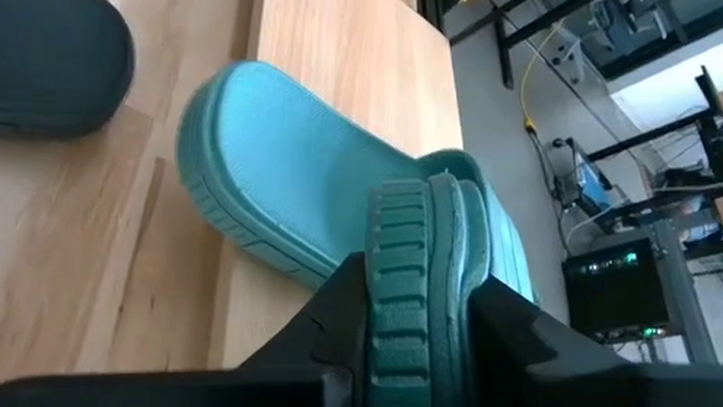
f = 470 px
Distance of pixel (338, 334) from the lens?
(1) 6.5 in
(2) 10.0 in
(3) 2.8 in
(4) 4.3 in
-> 3
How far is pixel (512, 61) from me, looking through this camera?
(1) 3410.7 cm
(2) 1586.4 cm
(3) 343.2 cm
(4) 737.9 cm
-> 3
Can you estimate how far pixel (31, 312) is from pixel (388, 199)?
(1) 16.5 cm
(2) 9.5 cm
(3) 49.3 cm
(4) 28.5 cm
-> 1
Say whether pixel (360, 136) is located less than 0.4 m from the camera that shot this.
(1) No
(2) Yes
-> 2
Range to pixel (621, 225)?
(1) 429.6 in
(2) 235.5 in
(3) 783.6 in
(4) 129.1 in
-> 4
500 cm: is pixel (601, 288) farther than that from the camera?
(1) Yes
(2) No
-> 2
